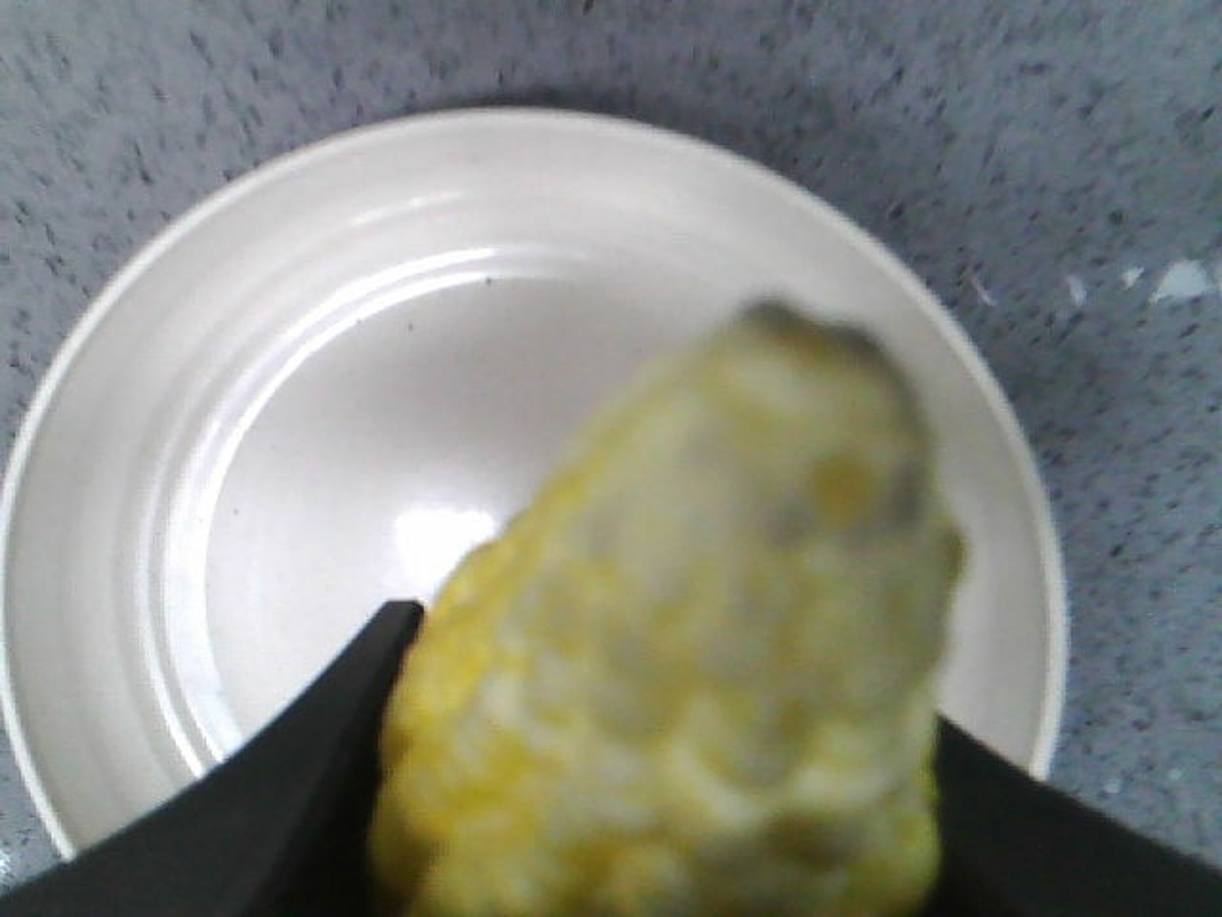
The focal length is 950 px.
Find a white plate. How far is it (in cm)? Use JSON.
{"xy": [340, 367], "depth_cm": 20.2}
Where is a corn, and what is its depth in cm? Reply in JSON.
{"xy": [659, 711], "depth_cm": 7.0}
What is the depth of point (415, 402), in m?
0.205
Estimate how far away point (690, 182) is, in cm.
17.9
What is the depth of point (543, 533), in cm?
7.8
